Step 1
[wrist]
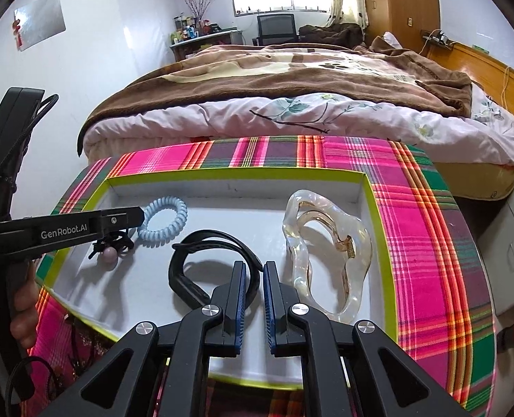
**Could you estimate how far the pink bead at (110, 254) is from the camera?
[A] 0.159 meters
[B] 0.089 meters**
A

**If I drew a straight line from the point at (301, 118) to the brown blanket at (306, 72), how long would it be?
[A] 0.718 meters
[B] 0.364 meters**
B

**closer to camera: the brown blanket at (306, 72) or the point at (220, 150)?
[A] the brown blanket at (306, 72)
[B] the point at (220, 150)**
B

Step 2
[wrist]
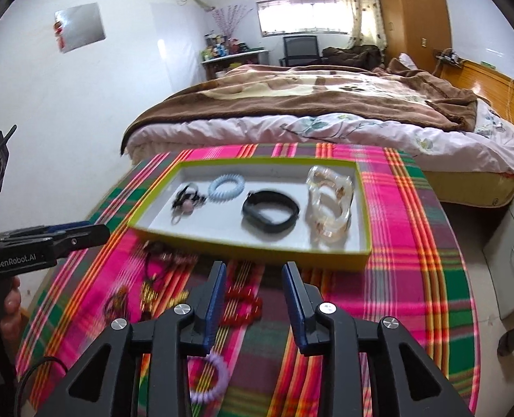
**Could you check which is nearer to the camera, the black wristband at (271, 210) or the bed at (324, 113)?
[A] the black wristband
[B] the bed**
A

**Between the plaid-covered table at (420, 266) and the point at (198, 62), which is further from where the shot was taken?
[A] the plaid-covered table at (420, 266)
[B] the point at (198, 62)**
B

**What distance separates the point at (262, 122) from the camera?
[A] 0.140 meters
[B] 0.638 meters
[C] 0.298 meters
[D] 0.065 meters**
B

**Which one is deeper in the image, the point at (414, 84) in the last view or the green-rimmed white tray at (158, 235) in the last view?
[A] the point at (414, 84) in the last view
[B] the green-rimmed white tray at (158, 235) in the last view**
A

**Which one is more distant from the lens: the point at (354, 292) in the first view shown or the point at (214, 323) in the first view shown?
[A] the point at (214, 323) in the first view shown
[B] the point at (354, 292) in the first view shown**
B

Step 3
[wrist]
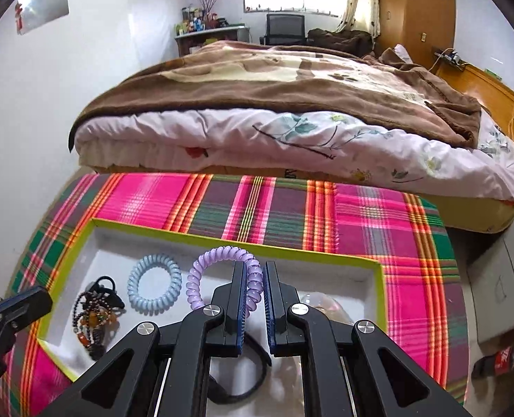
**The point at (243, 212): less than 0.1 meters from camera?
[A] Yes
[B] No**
B

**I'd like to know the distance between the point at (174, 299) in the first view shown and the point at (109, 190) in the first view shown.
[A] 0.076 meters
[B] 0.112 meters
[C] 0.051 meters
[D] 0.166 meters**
D

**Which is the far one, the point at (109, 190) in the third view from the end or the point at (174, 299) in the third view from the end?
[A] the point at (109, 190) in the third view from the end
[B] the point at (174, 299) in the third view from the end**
A

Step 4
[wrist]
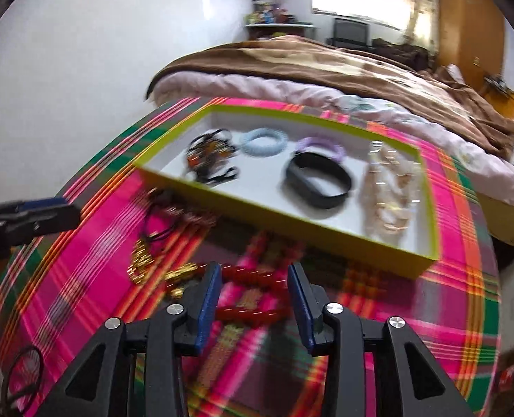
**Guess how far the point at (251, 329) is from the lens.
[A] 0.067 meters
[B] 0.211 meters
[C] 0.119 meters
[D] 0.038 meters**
C

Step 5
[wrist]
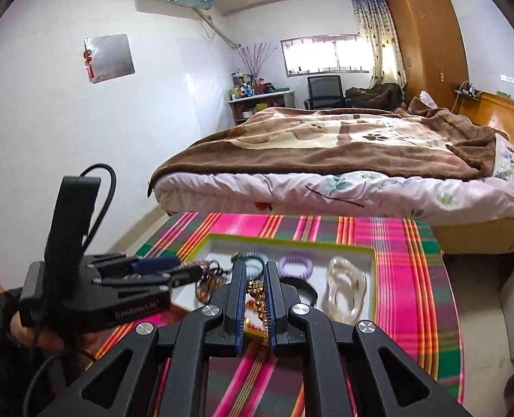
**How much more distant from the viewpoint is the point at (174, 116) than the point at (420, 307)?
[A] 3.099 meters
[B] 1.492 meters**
B

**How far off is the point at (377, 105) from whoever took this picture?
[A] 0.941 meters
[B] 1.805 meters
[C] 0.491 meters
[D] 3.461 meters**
B

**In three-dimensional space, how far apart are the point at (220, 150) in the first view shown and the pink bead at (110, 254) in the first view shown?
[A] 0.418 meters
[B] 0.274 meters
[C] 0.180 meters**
C

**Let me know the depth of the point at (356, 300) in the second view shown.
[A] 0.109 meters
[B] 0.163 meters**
B

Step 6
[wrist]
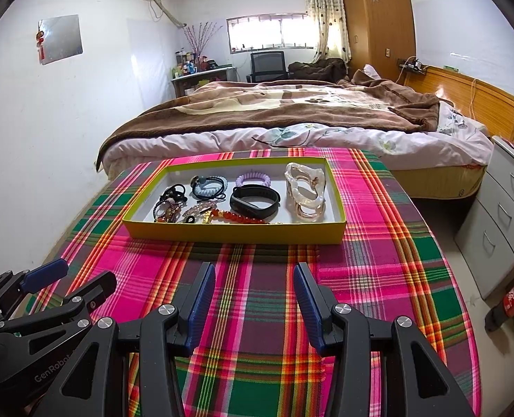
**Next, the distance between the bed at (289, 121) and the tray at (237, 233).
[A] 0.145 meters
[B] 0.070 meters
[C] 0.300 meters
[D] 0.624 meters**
D

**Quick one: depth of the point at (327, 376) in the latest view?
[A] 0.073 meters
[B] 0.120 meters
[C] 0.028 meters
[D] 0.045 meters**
B

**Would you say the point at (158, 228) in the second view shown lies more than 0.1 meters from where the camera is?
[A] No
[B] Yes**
B

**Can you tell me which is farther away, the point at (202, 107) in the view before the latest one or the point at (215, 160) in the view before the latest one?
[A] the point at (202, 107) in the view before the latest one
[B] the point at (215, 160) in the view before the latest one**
A

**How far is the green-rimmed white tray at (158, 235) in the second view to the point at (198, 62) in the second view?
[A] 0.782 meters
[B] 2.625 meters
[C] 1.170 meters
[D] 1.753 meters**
B

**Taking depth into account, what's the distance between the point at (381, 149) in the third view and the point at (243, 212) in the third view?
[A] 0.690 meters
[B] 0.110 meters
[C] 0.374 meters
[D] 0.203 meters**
C

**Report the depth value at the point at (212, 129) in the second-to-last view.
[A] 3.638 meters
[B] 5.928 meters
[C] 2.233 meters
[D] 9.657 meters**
C

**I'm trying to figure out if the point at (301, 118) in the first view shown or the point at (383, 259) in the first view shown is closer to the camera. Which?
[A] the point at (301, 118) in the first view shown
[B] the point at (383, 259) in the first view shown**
B

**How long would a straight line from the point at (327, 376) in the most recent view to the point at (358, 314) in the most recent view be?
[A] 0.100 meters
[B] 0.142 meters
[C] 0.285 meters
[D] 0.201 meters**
A

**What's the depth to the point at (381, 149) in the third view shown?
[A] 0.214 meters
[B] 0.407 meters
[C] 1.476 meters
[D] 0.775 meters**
B

